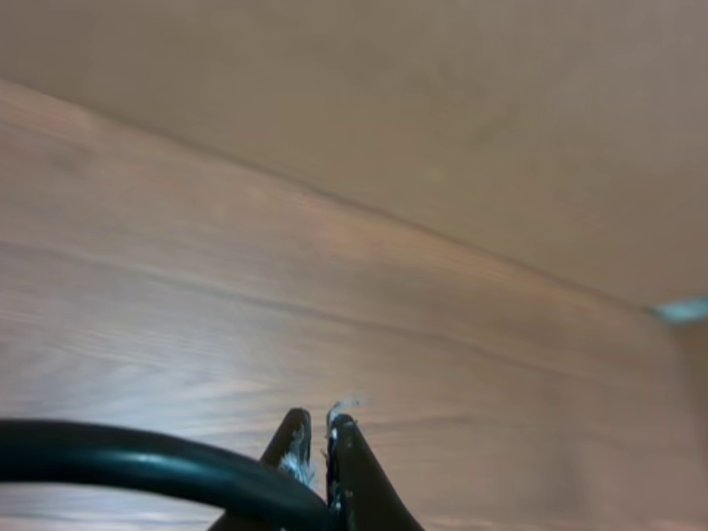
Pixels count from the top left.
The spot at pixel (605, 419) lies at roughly 77.8 cm from the camera.
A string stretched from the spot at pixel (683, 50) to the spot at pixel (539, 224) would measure 29.6 cm.
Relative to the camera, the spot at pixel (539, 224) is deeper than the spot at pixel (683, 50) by 26.3 cm.
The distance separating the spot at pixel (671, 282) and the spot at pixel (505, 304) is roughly 36.1 cm.
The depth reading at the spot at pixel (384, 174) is 59.5 cm.
